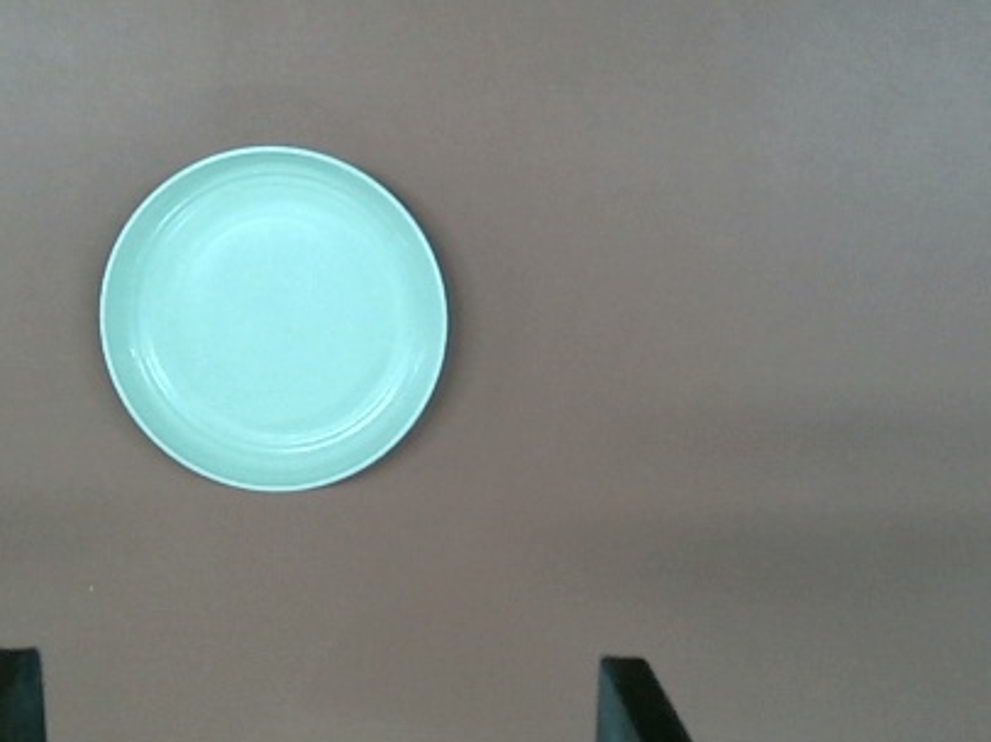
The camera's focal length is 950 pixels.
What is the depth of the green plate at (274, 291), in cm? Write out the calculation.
Actual span: about 19.8 cm
Edges: (101, 318), (445, 318)
Span in pixels = 445 - 101 = 344 px
Depth = focal length * actual span / span in pixels = 950 * 19.8 / 344 = 54.7 cm
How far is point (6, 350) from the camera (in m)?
0.573
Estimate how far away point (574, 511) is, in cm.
57.3
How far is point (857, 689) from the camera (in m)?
0.583
